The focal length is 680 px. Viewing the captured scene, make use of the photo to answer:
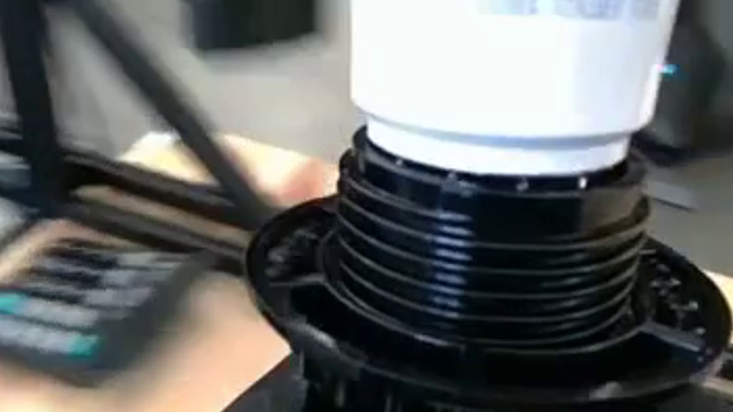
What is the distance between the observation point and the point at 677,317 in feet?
0.26

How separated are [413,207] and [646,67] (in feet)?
0.09

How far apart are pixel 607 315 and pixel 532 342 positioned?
0.01 metres

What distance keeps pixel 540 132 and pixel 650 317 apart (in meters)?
0.03

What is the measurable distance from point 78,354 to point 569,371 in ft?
1.33

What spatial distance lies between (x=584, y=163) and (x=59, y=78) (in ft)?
1.50

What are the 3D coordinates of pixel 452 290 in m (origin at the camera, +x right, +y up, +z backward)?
(0.009, -0.009, -0.072)

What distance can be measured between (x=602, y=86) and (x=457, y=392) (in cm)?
3.5

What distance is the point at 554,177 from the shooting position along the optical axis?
0.07 m

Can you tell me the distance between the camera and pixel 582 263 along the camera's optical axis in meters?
0.07

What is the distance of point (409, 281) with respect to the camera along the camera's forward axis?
0.07 metres

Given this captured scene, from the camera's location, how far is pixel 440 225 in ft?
0.23

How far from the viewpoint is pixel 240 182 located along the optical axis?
1.500 ft

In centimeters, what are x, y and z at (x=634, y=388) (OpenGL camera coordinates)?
(2.8, -1.9, -6.8)

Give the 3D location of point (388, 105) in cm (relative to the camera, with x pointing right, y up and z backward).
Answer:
(0.2, 1.1, -7.3)

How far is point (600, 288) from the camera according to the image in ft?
0.24

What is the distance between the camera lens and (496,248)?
0.232 feet

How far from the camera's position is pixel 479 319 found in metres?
0.07
